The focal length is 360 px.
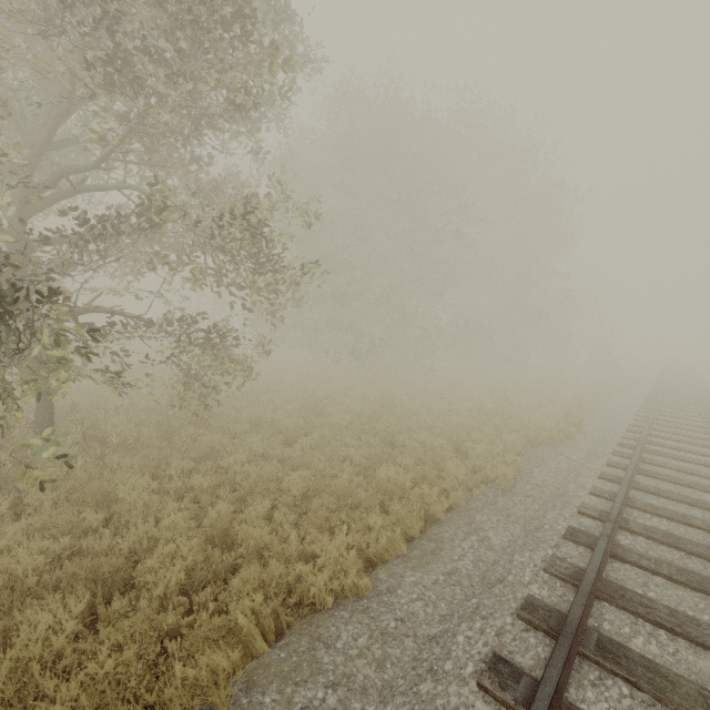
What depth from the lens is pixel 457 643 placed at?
11.2 ft

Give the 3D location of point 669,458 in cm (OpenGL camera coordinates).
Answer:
(782, -258, -883)

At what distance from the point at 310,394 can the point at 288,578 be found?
9759 millimetres

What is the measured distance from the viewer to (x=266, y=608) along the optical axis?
3869mm

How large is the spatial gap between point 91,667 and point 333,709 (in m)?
2.05

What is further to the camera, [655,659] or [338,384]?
[338,384]

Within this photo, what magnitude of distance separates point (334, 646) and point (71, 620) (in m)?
2.81

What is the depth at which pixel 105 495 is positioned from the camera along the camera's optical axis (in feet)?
20.0

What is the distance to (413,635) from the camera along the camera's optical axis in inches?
142

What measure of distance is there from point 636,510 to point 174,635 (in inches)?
285

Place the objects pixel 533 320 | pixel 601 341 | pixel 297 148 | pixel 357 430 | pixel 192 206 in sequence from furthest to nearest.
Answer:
pixel 601 341
pixel 533 320
pixel 297 148
pixel 357 430
pixel 192 206

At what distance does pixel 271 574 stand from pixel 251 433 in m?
6.00

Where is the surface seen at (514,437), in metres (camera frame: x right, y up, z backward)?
(4.87, -2.53, -10.87)

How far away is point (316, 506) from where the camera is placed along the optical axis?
627 cm

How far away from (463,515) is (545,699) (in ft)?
11.0

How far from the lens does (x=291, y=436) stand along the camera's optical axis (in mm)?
9945

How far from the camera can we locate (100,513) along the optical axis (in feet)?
18.1

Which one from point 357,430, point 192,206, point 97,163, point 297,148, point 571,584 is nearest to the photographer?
point 571,584

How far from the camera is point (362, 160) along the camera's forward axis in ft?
56.7

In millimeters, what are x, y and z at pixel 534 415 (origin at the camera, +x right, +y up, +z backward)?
(6585, -2222, -13047)

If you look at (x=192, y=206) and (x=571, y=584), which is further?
(x=192, y=206)

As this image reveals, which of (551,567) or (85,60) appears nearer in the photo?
(551,567)

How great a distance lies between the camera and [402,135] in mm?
19656
